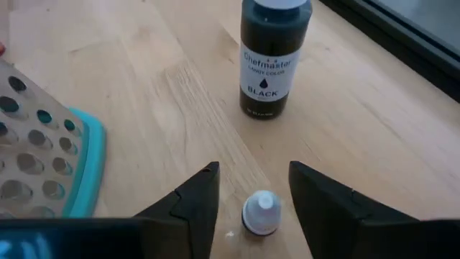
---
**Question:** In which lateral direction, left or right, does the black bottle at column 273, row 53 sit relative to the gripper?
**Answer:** Right

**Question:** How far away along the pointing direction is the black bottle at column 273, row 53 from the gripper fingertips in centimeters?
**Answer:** 3 centimetres

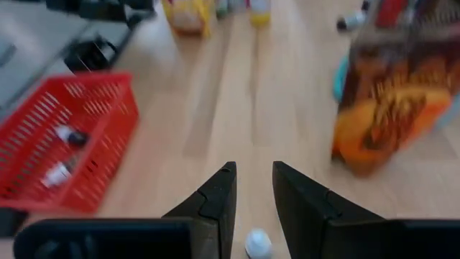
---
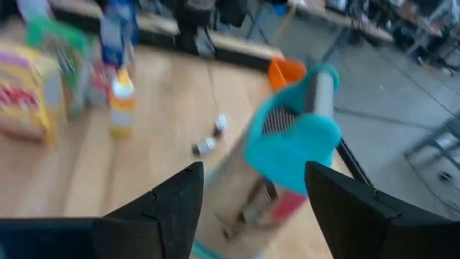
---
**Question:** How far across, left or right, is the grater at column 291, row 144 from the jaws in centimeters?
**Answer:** Right 3 centimetres

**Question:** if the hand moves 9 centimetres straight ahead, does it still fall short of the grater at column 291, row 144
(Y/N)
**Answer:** N

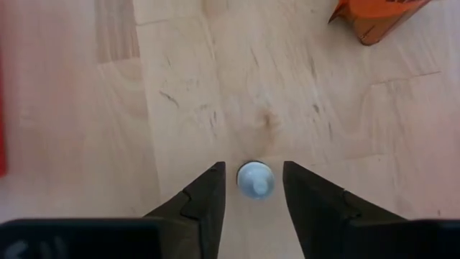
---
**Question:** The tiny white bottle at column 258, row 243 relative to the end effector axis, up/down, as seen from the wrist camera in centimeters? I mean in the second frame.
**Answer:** Down 6 centimetres

